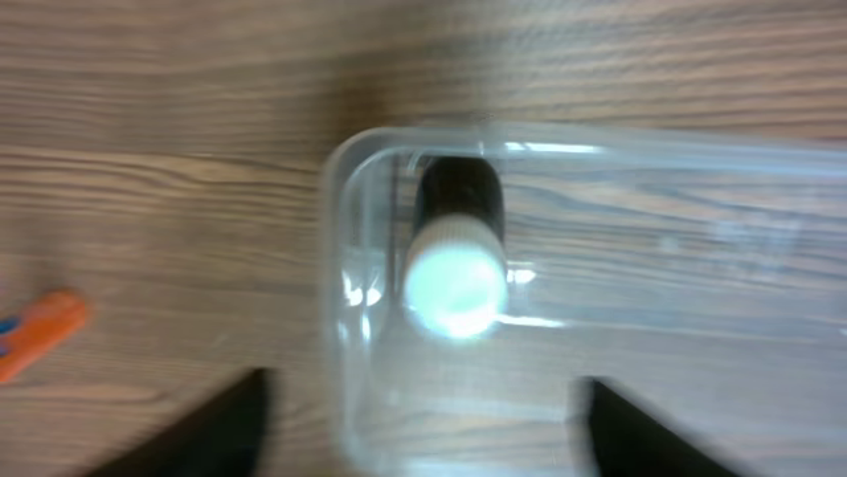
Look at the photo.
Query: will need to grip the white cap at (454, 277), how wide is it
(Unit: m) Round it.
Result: Probably around 0.03 metres.
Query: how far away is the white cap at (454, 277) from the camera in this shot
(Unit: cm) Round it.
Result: Roughly 11 centimetres.
